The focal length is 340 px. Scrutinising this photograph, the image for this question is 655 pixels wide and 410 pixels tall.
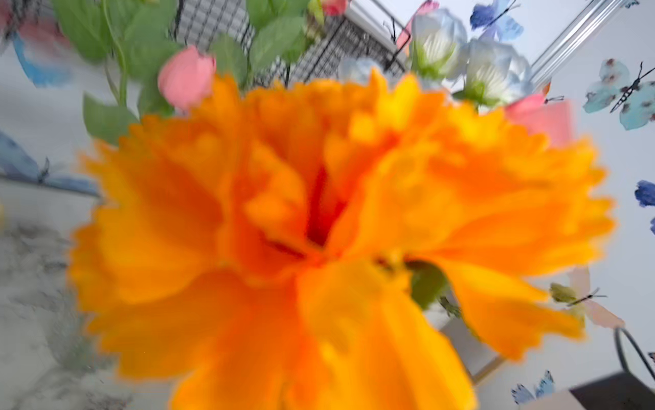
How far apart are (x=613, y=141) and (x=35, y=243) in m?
0.952

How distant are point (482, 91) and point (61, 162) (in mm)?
563

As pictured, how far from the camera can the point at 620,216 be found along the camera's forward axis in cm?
63.0

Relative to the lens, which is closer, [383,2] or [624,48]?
[383,2]

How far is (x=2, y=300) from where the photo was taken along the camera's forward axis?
0.370 meters

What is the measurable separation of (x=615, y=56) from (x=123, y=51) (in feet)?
2.755

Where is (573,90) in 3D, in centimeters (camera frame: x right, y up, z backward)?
(51.2, 22.1, -71.5)

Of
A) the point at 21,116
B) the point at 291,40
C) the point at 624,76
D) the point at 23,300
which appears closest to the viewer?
the point at 291,40

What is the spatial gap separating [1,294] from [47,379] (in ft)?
0.339

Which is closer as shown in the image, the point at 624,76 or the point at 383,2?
the point at 383,2

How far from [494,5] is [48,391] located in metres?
0.808

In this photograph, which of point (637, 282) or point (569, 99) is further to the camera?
point (569, 99)

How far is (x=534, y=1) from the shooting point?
0.640 metres

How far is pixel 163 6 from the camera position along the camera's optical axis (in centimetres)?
27.6

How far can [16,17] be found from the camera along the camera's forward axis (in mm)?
379

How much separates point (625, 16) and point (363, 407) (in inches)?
36.06

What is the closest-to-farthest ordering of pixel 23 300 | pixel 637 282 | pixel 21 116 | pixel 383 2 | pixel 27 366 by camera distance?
pixel 27 366, pixel 23 300, pixel 21 116, pixel 383 2, pixel 637 282

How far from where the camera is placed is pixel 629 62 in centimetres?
65.6

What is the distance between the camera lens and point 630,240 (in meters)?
0.614

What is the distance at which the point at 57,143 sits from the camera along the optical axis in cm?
48.0

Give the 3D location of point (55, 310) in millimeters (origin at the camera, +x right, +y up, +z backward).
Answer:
(-308, -114, -393)

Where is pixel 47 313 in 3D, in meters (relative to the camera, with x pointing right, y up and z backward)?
(-0.313, -0.114, -0.387)

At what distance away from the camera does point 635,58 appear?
650mm
